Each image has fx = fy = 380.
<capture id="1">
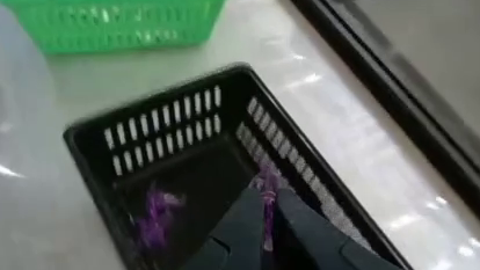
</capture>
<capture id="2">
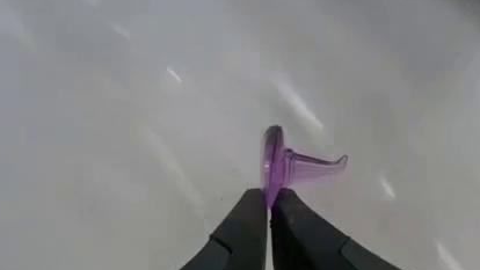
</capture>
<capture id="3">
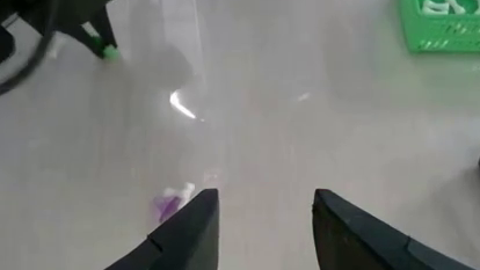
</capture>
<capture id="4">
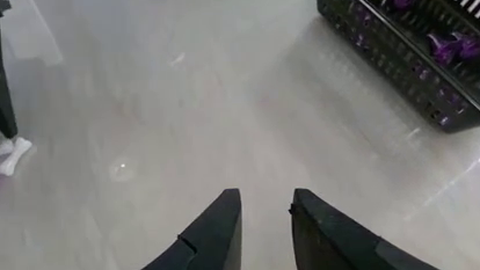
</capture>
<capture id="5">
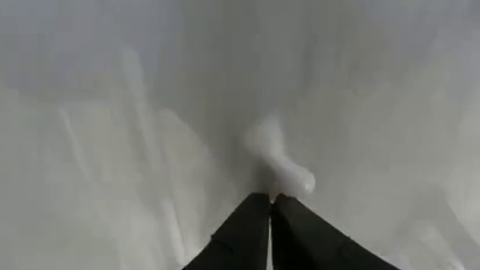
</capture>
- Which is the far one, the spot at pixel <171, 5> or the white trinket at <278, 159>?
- The white trinket at <278, 159> sits farther back.
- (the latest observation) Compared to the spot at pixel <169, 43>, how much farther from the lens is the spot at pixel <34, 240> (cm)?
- The spot at pixel <34, 240> is 2.9 centimetres farther back.
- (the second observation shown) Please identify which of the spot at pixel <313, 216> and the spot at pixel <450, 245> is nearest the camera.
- The spot at pixel <313, 216> is nearer.
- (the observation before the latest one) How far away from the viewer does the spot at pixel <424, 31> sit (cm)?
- 27.5 centimetres or so.
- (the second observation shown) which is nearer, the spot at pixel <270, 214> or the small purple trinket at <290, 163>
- The spot at pixel <270, 214> is closer to the camera.
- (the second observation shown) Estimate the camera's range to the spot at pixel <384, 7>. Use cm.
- 17.5 centimetres, roughly.
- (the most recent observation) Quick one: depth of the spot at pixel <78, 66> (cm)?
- Approximately 7.8 centimetres.
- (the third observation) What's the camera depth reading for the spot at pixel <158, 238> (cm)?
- Roughly 7.4 centimetres from the viewpoint.
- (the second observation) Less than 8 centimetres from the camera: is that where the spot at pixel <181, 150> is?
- nope
